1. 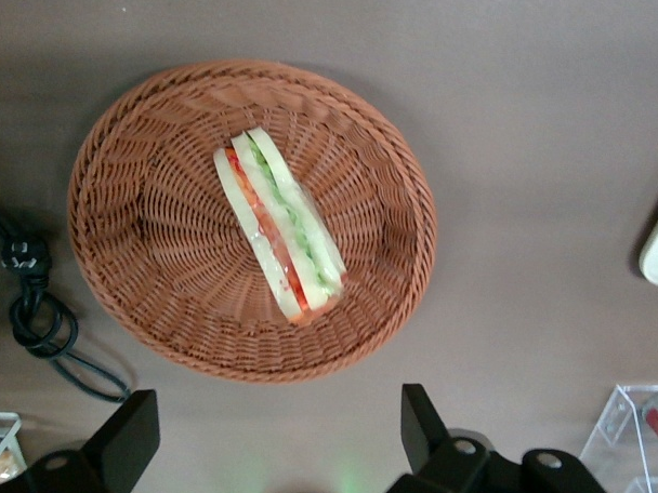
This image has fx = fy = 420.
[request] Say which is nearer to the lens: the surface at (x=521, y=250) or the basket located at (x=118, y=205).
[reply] The basket located at (x=118, y=205)
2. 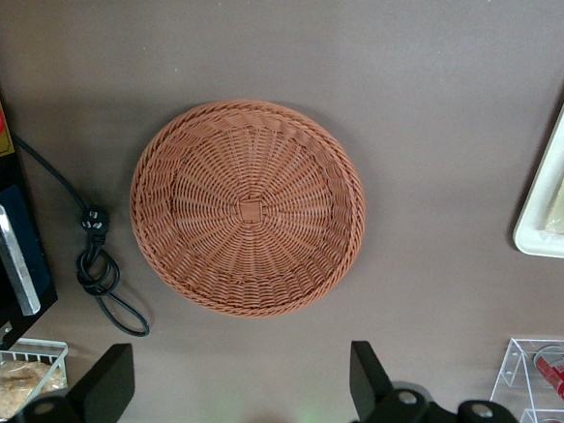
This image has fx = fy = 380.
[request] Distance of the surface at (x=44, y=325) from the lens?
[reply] 617 millimetres
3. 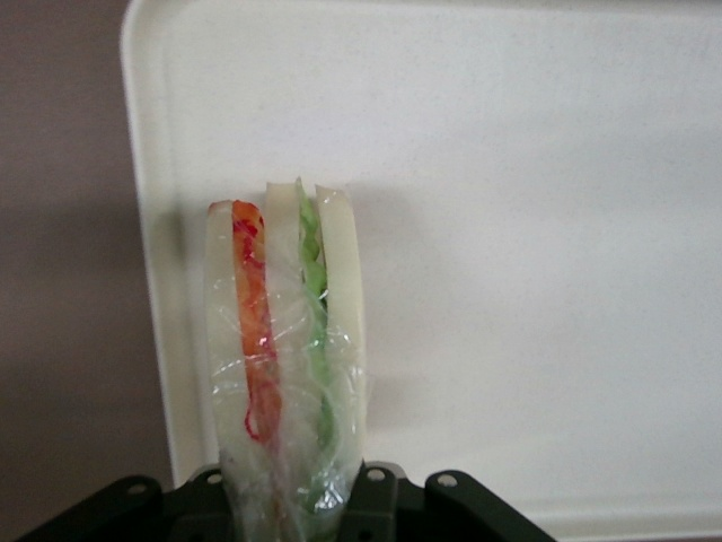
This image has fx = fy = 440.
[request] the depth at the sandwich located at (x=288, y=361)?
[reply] 125 millimetres
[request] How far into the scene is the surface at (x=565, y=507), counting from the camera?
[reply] 243 millimetres
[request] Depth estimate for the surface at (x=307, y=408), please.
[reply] 121 millimetres
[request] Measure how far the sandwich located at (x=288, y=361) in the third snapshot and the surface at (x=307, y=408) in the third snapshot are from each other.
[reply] 14 millimetres
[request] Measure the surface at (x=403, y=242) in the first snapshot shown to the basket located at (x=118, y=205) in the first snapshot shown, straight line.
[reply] 241 millimetres
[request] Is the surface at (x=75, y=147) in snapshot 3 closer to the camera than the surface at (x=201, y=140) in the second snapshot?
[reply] Yes
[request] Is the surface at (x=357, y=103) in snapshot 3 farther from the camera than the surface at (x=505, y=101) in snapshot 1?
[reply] No
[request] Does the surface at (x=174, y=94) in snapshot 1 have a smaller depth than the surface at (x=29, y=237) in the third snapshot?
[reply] No
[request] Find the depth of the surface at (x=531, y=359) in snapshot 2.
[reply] 608 millimetres
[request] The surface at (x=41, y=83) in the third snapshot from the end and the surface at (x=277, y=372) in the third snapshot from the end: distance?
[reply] 315 millimetres
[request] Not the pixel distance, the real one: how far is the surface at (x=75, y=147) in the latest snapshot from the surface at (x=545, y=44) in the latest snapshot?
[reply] 200 millimetres
